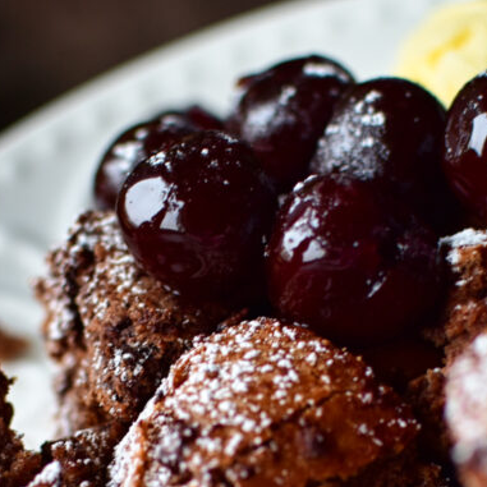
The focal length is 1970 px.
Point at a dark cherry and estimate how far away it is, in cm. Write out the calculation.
Position in the image: (352, 262)
Edges: (280, 210), (426, 316)
Size in the image = sqrt((426 - 280)^2 + (316 - 210)^2) = 180 px
Physical size ≈ 2.2 cm
Distance = focal length * physical size / size in the image = 1970 * 2.2 / 180 = 24.1 cm
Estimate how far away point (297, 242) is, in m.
0.242
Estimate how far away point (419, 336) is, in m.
0.249
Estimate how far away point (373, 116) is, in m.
0.258
